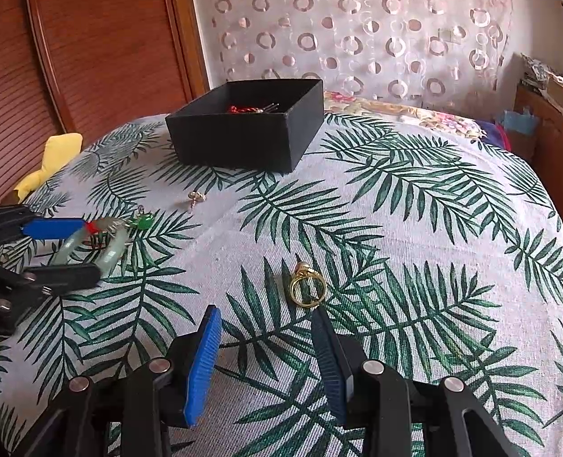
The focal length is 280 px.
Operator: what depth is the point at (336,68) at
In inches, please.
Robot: Maybe 69.4 inches.
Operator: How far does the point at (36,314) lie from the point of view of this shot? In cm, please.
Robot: Depth: 14.3 centimetres.
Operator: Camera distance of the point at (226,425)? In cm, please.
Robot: Estimated at 9.7 centimetres.
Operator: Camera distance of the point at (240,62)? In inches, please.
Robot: 76.9 inches, roughly.
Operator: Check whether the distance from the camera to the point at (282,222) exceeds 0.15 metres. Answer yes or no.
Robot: Yes
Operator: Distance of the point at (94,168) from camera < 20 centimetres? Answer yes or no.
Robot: No
